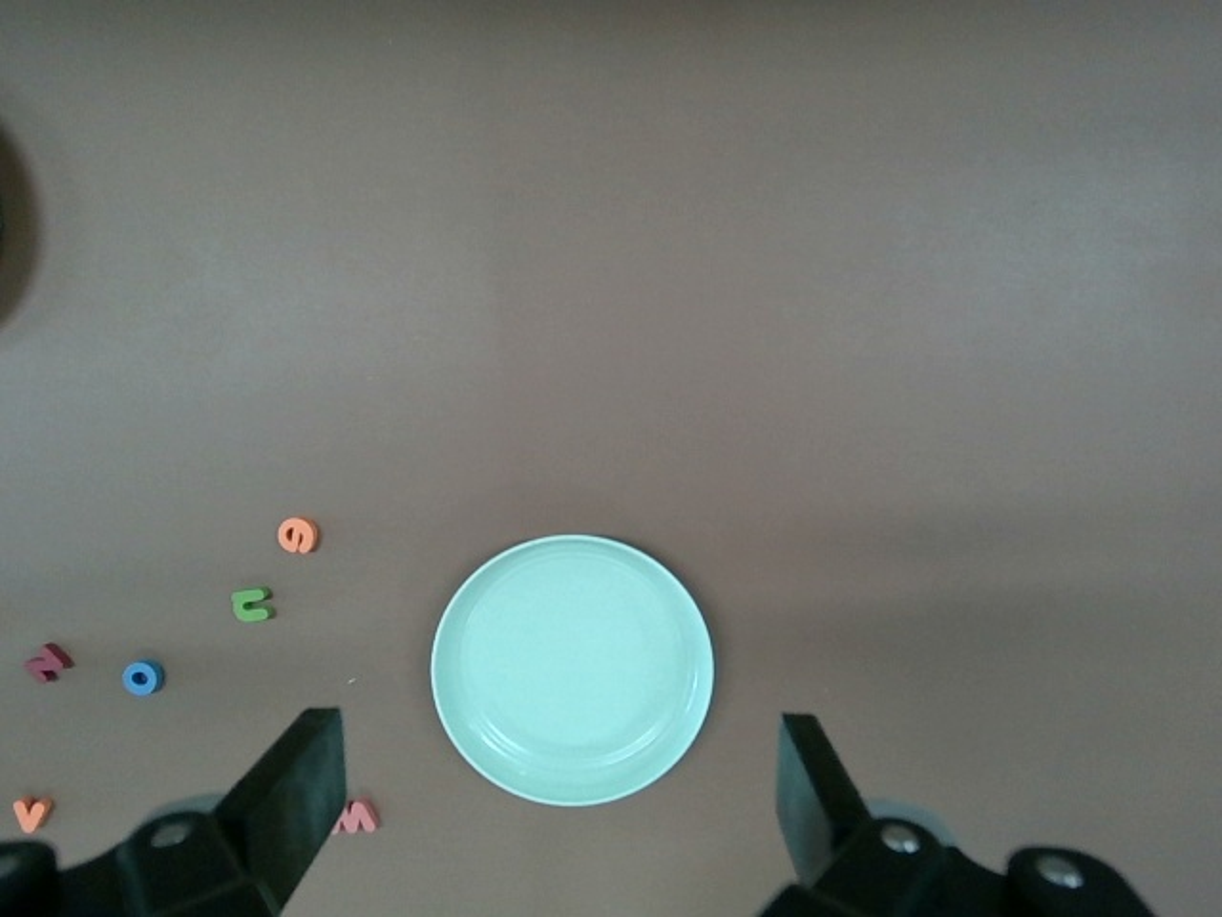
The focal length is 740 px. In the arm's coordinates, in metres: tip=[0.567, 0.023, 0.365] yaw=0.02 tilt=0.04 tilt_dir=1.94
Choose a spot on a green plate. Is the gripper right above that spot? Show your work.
Green plate: at (575, 671)
Spot straight below the gripper: (603, 505)
Error right in the image: about -0.020 m
Error up in the image: about -0.121 m
Image right, in the arm's axes = (cos(yaw), sin(yaw)) = (cos(0.02), sin(0.02)) = (1.000, 0.020)
Image up, in the arm's axes = (-sin(yaw), cos(yaw)) = (-0.020, 1.000)
Move = error right * image right + error up * image up = -0.020 * (1.000, 0.020) + (-0.121) * (-0.020, 1.000) = (-0.018, -0.121) m
New position = tip + move = (0.567, 0.023) + (-0.018, -0.121) = (0.549, -0.098) m
Length of the move = sqrt((-0.018)^2 + (-0.121)^2) = 0.122 m
Lined up (within 0.02 m)? 0.122 >= 0.02, so no
